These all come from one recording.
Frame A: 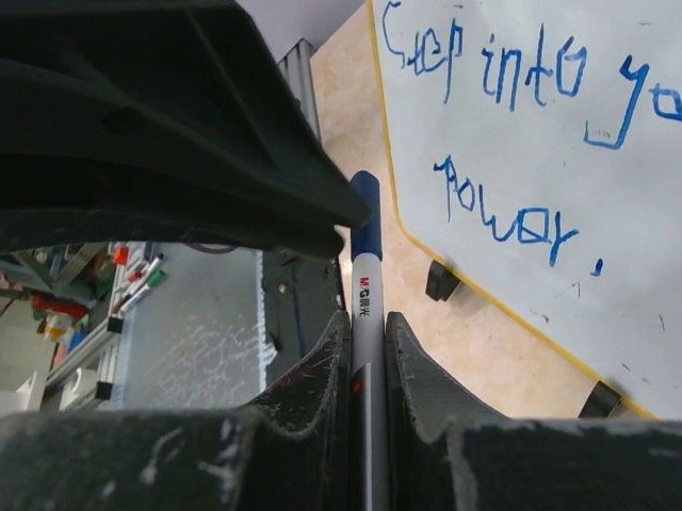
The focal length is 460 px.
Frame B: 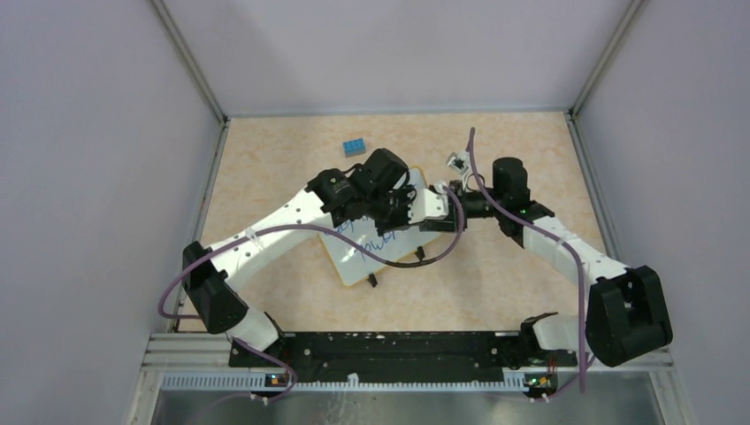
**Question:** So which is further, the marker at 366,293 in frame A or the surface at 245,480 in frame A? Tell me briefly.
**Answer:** The more distant is the marker at 366,293 in frame A.

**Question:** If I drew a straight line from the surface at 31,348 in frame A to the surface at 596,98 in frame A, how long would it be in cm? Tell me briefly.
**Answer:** It comes to 518.3 centimeters.

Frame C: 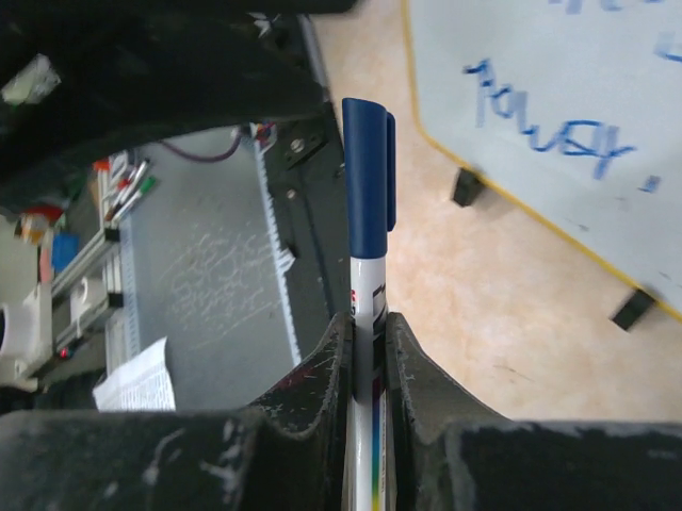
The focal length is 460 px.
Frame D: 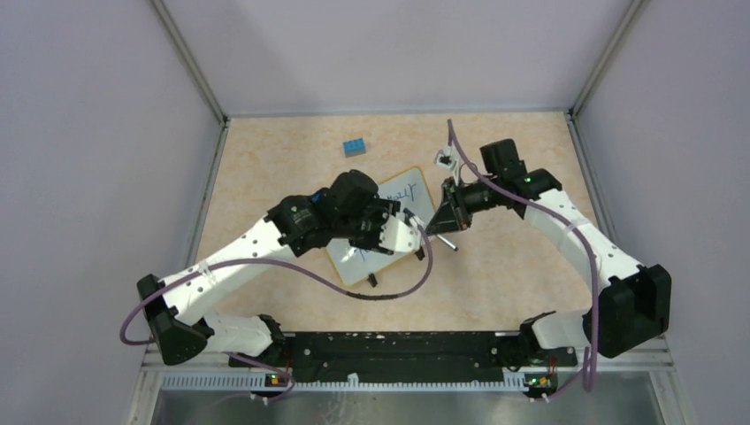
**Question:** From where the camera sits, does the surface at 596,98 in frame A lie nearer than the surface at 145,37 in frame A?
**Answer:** no

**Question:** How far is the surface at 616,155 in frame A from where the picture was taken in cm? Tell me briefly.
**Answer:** Its depth is about 17.9 centimeters.

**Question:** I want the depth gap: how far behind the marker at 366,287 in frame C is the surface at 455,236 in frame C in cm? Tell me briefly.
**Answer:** My estimate is 24.7 centimeters.

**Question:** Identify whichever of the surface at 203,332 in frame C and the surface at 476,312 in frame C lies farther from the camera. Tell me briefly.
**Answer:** The surface at 203,332 in frame C, by depth.

